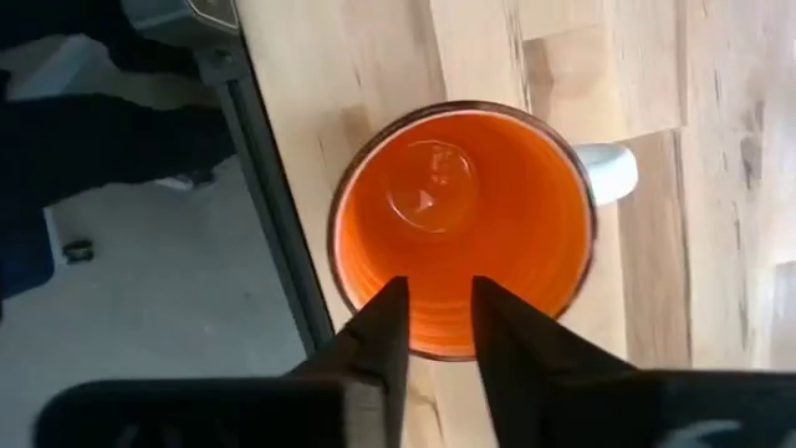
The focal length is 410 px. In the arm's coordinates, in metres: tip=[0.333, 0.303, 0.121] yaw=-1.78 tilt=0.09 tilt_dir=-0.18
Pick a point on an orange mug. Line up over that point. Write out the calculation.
Orange mug: at (463, 224)
Where the gripper would land: (425, 201)
Gap right in the image ≈ 0.021 m
Gap up in the image ≈ -0.013 m
Image right, in the arm's axes = (cos(yaw), sin(yaw)) = (cos(-1.78), sin(-1.78)) = (-0.208, -0.978)
Image up, in the arm's axes = (-sin(yaw), cos(yaw)) = (0.978, -0.208)
Move = gap right * image right + gap up * image up = 0.021 * (-0.208, -0.978) + (-0.013) * (0.978, -0.208) = (-0.017, -0.018) m
Target = tip + move = (0.333, 0.303) + (-0.017, -0.018) = (0.316, 0.285) m
Distance to move = sqrt((-0.017)^2 + (-0.018)^2) = 0.025 m
Lined up already (within 0.02 m)? 0.025 >= 0.02, so no
